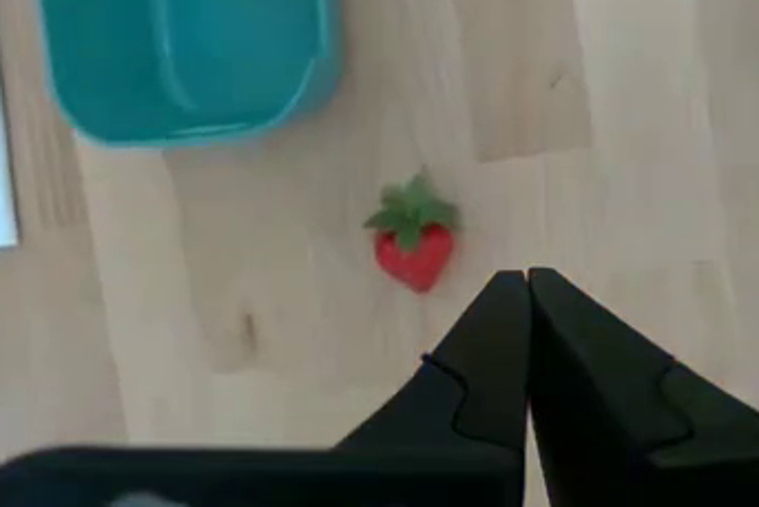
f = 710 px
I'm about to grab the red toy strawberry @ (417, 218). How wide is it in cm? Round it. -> 3 cm
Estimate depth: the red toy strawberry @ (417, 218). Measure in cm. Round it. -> 28 cm
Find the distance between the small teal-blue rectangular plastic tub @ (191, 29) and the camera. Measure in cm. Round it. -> 31 cm
